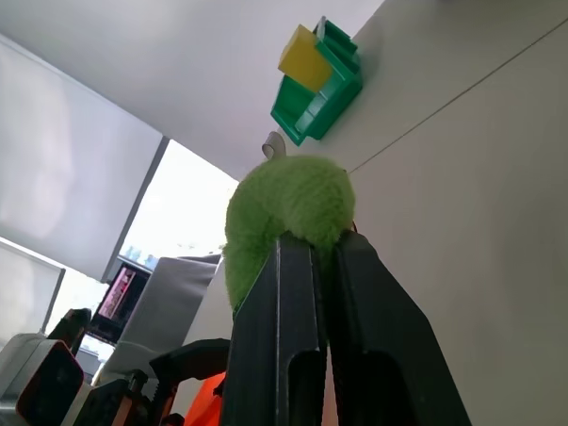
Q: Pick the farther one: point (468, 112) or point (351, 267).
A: Point (468, 112).
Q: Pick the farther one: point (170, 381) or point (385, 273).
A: Point (170, 381).
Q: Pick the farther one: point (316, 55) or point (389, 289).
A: Point (316, 55).
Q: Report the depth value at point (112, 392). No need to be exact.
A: 22 cm.
